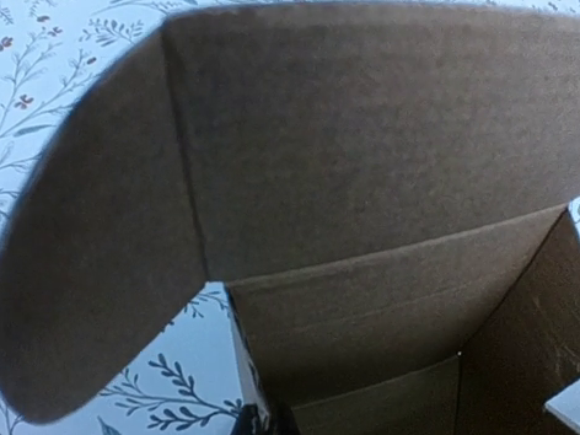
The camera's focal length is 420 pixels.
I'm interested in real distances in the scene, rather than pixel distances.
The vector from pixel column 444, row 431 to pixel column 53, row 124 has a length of 293 millimeters.
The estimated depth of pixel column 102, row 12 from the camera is 290 millimeters.
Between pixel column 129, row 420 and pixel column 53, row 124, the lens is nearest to pixel column 129, row 420.
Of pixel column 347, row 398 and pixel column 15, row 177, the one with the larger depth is pixel column 15, row 177.
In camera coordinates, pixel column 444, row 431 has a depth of 188 millimeters.
